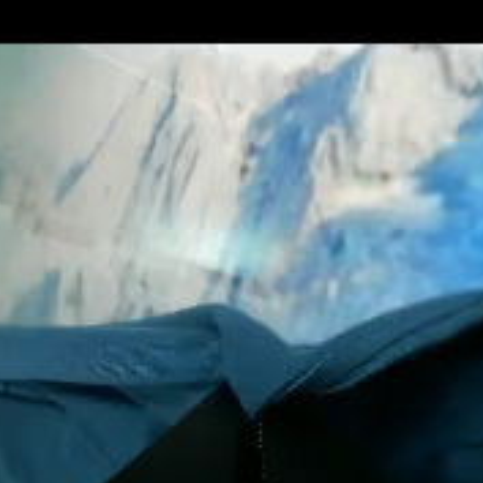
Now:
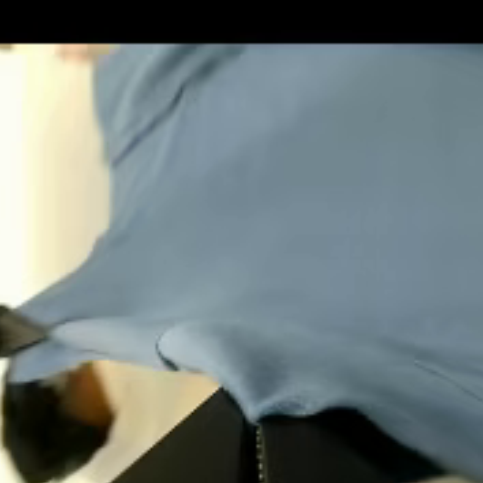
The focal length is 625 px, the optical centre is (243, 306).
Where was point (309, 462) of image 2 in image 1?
on the gripper
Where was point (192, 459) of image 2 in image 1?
on the gripper
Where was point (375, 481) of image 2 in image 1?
on the gripper
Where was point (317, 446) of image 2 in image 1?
on the gripper
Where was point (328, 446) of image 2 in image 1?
on the gripper
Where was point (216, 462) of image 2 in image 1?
on the gripper
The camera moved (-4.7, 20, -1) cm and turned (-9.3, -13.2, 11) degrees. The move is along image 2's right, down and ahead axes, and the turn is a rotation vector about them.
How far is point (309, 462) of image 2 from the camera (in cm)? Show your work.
Match in image 1: it moves with the camera, so can't triangulate
Estimated depth ~ 13.7 cm
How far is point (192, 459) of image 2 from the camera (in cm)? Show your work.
Match in image 1: it moves with the camera, so can't triangulate
Estimated depth ~ 13.7 cm
